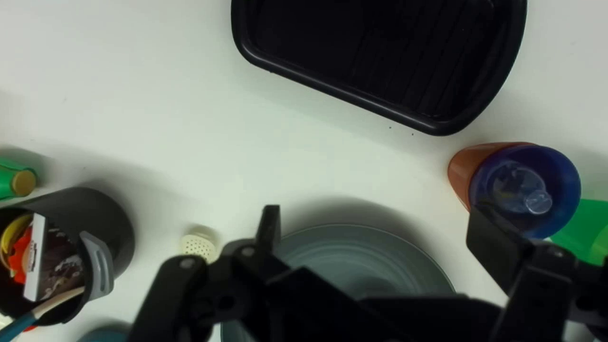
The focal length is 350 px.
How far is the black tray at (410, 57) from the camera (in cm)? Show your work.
Actual size ≈ 22.2 cm
Edge pixels: (261, 67), (511, 67)
Apparent size = 511 - 261 = 250 px
Depth = focal length · actual size / apparent size = 350 · 22.2 / 250 = 31.1 cm
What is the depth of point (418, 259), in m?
0.35
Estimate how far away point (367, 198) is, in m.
0.37
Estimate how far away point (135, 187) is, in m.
0.37
